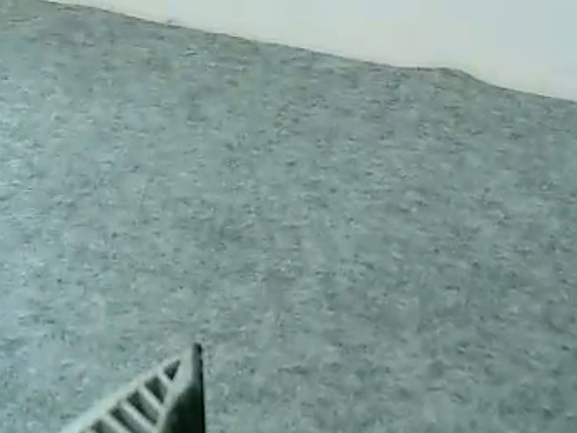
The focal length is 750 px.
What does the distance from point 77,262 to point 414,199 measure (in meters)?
0.163

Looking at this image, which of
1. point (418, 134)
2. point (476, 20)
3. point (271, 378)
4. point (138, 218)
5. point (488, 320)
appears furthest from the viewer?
point (476, 20)

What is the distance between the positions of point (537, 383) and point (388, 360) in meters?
0.056

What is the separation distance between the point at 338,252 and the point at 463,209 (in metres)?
0.071

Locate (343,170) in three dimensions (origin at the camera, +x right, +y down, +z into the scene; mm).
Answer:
(28, -24, 389)

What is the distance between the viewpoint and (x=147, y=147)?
15.81 inches

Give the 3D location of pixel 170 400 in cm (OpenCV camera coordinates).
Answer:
(-1.7, 2.6, 10.7)

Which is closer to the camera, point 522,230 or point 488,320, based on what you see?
point 488,320

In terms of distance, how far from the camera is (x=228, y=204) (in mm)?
365

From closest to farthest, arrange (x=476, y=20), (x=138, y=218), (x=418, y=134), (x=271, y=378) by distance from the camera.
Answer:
(x=271, y=378) < (x=138, y=218) < (x=418, y=134) < (x=476, y=20)

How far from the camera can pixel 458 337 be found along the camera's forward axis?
30.1 cm

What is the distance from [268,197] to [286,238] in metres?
0.033

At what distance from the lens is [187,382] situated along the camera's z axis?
0.111 metres

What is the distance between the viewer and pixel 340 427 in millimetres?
266

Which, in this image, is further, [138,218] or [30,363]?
[138,218]

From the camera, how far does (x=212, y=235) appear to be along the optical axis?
1.140ft

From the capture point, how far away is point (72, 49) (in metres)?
0.485

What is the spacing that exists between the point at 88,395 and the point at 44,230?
101 millimetres

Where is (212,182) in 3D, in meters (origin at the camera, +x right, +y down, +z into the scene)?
(-0.039, -0.017, 0.379)

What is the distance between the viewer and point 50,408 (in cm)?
26.9

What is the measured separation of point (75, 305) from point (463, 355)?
0.521ft

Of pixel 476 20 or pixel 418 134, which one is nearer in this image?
pixel 418 134

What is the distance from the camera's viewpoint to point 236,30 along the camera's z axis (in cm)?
50.7
